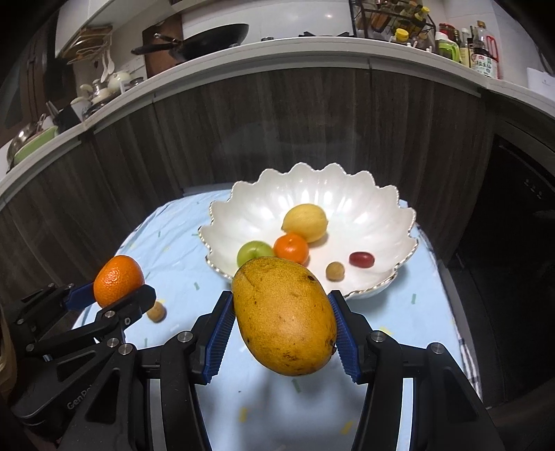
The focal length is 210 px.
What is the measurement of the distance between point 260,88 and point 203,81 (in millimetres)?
154

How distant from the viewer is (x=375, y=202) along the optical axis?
310 millimetres

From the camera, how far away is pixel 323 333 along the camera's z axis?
0.281 ft

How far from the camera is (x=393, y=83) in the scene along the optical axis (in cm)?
35.7

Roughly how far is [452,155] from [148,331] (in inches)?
31.20

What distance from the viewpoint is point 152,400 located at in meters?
0.15

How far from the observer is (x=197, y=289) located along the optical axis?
275 mm

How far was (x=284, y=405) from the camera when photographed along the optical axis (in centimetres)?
15.7

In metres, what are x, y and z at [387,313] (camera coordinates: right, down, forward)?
(0.122, 0.084, 0.211)

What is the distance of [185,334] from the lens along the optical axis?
7.4 centimetres

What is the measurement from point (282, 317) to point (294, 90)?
0.51 m

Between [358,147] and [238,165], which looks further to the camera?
[238,165]

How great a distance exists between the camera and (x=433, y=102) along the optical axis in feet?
1.17

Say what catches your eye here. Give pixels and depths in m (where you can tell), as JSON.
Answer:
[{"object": "yellow-brown mango", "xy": [284, 315], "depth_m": 0.089}, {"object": "small tan fruit", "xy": [156, 312]}, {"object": "orange", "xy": [118, 280], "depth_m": 0.115}, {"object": "cloth", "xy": [180, 242], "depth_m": 0.355}, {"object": "white scalloped bowl", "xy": [364, 197], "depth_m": 0.328}]

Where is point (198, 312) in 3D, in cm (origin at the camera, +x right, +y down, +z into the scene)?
(-10.4, 9.3, 24.8)

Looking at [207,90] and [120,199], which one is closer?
[207,90]

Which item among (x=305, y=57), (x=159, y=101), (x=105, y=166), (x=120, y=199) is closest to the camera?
(x=305, y=57)

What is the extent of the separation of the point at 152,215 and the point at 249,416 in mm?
442
